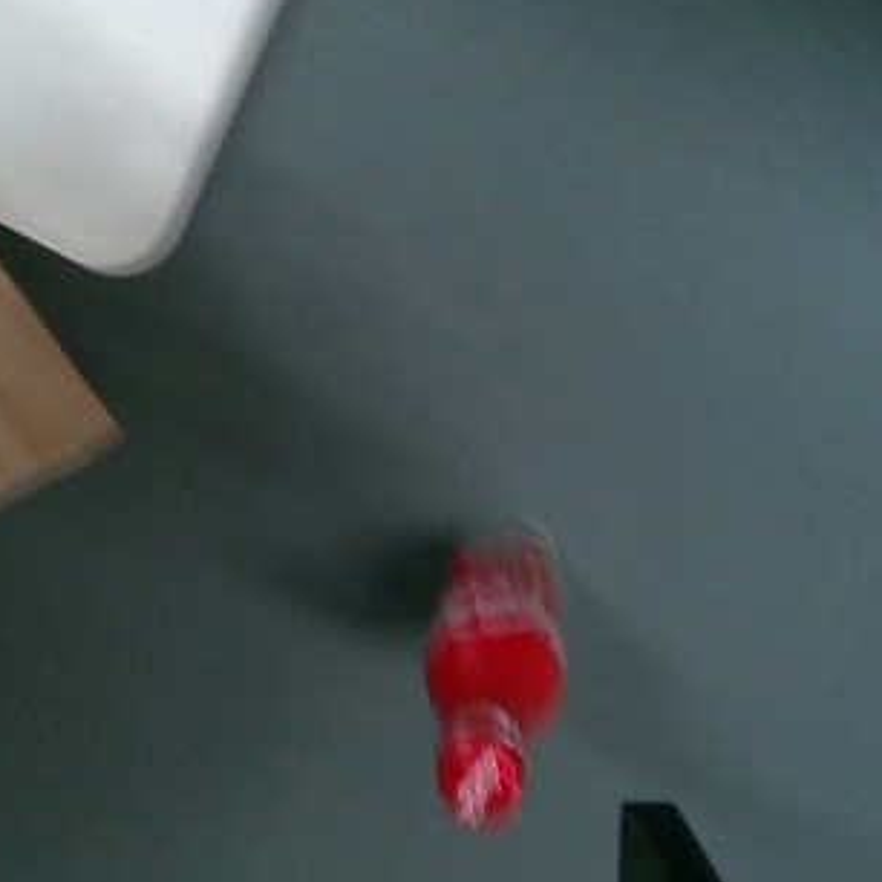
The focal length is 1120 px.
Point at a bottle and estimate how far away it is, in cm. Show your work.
Location: (494, 647)
Edge pixels: (428, 680), (560, 680)
Apparent size = 560 - 428 = 132 px
True size ≈ 4.7 cm
Distance = focal length × true size / apparent size = 1120 × 4.7 / 132 = 39.9 cm
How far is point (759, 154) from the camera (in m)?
0.47
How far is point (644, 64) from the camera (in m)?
0.46
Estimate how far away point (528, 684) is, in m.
0.39
